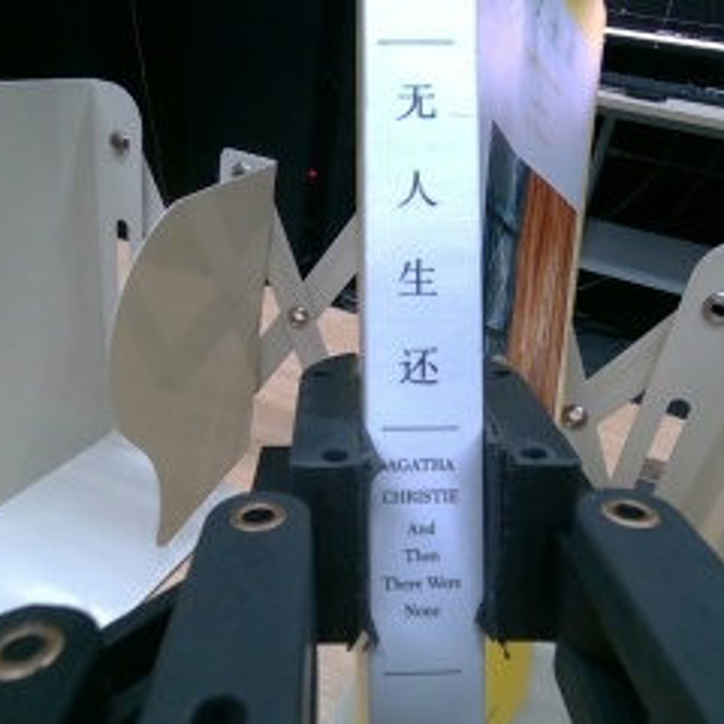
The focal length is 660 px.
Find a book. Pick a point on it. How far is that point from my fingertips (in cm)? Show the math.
Where the fingertips would meet: pixel (403, 399), depth ~ 11.2 cm
Book: pixel (417, 303), depth ~ 7.8 cm
Ahead = object depth - fingertip depth = 7.8 - 11.2 = -3.4 cm
Right of the fingertips ~ -0.1 cm
Down from the fingertips ~ -1.3 cm
Total distance = sqrt(ahead**2 + right**2 + down**2) = sqrt((-3.4)**2 + (-0.1)**2 + (-1.3)**2) = 3.6 cm
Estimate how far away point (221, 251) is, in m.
0.23
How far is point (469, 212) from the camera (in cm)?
7.6
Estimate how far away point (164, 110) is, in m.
1.56
